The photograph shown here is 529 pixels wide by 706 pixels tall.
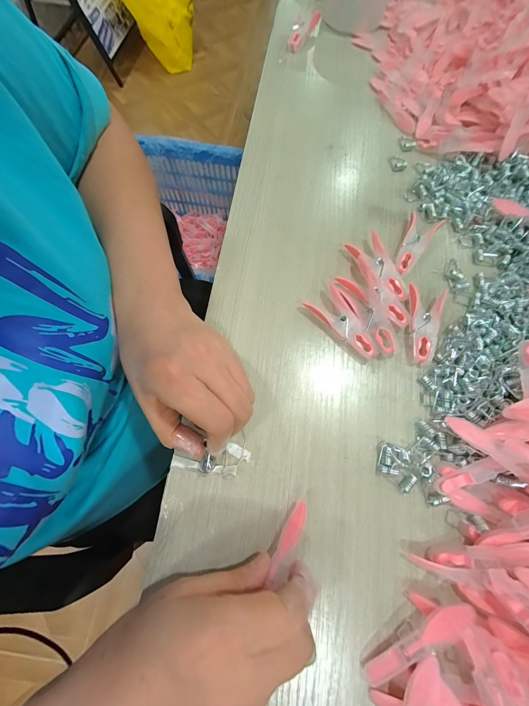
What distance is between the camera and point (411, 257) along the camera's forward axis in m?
0.271

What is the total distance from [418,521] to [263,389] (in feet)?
0.513

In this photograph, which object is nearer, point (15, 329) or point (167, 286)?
point (15, 329)

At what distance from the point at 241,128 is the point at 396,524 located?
1.477 m

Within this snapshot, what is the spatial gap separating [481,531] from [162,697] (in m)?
0.219

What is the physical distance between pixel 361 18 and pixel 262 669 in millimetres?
661

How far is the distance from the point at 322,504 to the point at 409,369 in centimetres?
13.9

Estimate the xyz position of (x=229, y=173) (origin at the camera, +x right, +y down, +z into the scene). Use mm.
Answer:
(-106, -537, 799)

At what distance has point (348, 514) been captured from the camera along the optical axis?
20.5cm

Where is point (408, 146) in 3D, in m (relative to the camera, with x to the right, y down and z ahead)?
(0.176, -0.252, 0.326)

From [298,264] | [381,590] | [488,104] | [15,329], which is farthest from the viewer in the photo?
[488,104]

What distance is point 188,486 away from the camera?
204 millimetres

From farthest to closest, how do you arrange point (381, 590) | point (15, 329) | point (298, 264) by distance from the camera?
1. point (298, 264)
2. point (381, 590)
3. point (15, 329)

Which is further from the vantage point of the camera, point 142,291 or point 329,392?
point 329,392

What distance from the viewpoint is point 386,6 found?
14.84 inches

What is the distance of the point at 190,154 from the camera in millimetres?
757

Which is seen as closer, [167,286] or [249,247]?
[167,286]

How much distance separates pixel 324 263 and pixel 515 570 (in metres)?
0.275

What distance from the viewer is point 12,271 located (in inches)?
5.41

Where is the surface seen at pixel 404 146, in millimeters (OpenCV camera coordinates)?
(172, -252, 326)

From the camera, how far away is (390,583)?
0.192 meters

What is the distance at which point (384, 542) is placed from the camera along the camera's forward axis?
0.200 m

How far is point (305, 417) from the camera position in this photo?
22.6 cm
